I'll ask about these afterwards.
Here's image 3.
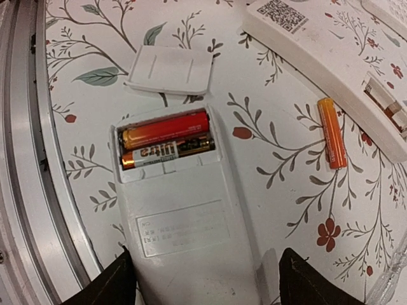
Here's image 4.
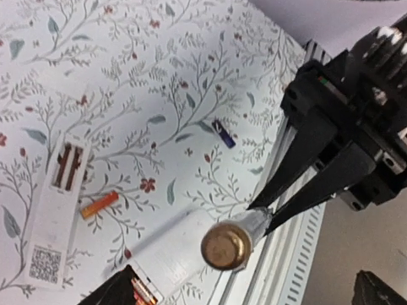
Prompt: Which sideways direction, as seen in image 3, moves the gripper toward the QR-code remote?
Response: right

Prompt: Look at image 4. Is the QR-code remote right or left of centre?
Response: left

